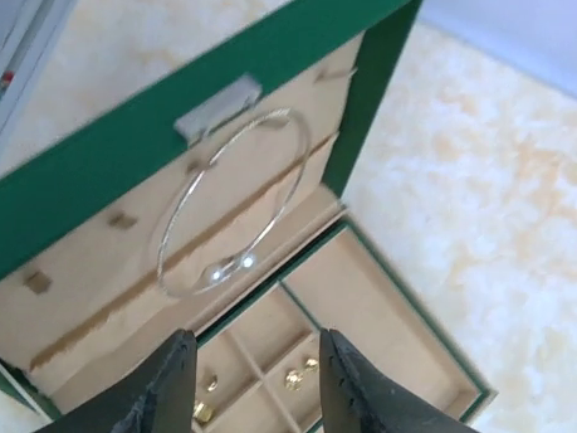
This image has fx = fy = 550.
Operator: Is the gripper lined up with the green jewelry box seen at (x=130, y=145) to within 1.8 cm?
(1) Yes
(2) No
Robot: 2
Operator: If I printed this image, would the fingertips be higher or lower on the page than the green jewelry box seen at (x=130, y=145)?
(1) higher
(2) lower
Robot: 2
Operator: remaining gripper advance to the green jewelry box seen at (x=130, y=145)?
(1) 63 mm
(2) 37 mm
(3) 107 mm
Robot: 1
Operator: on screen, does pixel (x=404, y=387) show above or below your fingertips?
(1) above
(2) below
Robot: 2
